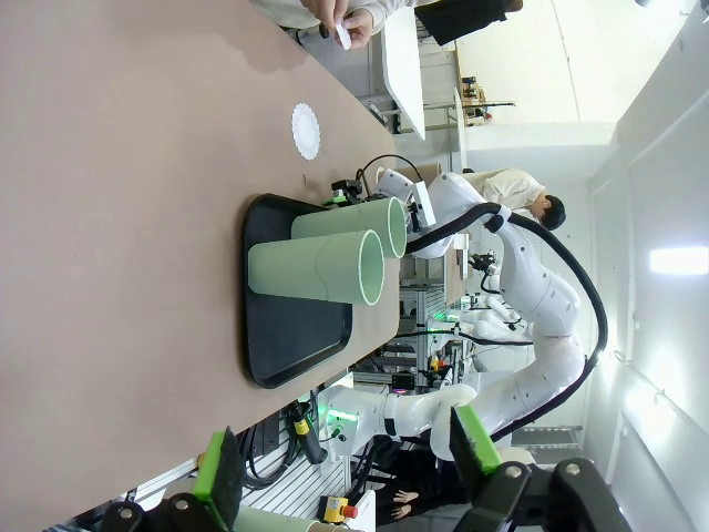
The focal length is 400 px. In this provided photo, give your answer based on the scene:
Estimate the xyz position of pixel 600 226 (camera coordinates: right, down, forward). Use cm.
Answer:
(251.0, -48.0, 341.7)

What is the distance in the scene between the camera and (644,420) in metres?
2.41

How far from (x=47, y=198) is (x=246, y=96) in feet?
1.01

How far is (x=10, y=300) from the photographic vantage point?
214mm

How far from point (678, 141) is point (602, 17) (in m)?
1.82

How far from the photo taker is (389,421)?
957 millimetres

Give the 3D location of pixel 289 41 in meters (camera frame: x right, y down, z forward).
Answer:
(-0.092, -0.371, 0.561)

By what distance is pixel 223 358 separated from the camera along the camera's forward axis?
45.8cm

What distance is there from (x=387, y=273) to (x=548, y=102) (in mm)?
3041

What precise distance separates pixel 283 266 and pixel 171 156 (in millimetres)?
180

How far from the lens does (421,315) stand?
2.18m

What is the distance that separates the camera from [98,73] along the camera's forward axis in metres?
0.27

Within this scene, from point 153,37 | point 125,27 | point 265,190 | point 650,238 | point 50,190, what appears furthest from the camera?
point 650,238

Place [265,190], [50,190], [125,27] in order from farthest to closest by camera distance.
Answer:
[265,190] → [125,27] → [50,190]

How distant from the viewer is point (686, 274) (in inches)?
80.22

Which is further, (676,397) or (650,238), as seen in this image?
(650,238)

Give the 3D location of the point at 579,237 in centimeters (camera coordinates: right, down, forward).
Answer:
(229.2, -36.9, 350.1)

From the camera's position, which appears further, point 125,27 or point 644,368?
point 644,368

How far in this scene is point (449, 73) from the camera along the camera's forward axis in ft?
10.92

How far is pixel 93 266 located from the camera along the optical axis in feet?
0.95

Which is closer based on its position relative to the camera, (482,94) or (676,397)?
(676,397)

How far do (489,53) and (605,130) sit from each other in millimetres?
1294

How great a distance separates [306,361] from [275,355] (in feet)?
0.32
